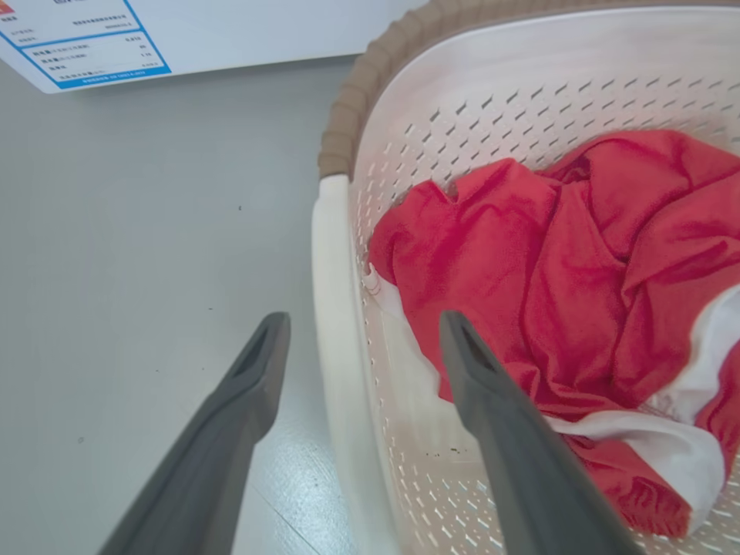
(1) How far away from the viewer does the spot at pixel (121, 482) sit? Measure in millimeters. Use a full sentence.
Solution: From the lens, the spot at pixel (121, 482) is about 232 mm away.
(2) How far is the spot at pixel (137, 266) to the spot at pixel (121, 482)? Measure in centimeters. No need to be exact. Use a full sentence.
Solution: From the spot at pixel (137, 266) to the spot at pixel (121, 482) it is 14 cm.
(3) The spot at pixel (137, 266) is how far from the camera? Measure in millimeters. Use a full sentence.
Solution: Along the camera's viewing axis, the spot at pixel (137, 266) is 244 mm out.
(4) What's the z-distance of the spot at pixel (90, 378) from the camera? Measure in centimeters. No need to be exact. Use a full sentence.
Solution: The z-distance from the camera to the spot at pixel (90, 378) is 23 cm.
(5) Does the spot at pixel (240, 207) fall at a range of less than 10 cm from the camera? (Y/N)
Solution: N.
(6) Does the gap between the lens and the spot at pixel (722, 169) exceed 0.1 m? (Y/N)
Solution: Y.
